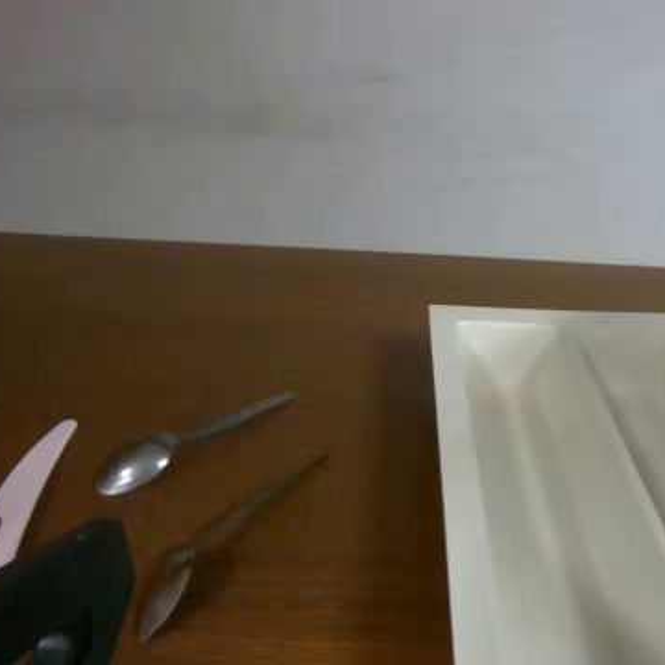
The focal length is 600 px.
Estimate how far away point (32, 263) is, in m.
0.556
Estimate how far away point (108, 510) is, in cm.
31.2
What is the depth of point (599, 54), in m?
0.524
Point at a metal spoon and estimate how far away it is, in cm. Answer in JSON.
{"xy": [132, 468], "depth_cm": 32.3}
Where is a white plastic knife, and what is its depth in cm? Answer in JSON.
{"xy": [17, 497], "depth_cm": 31.4}
